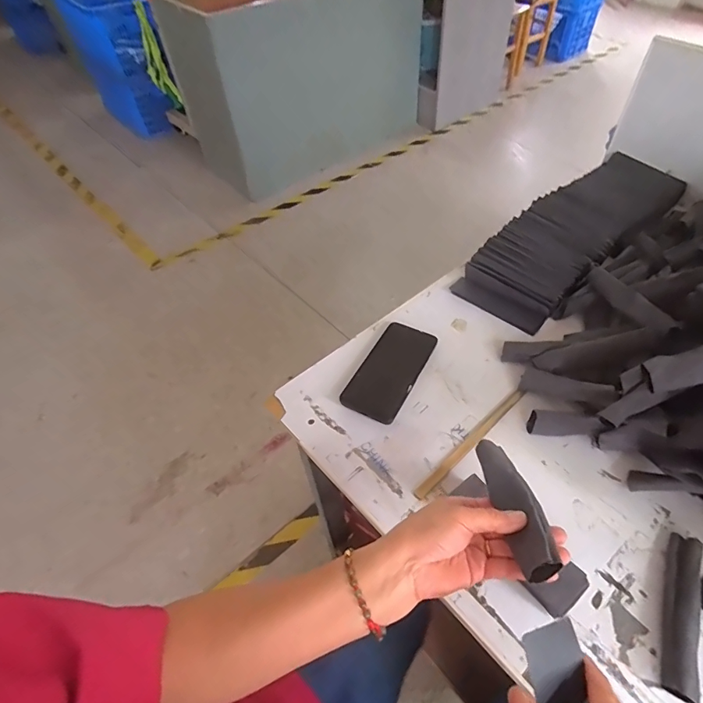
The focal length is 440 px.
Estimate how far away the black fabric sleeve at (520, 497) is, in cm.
40.2
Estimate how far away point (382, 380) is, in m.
0.61
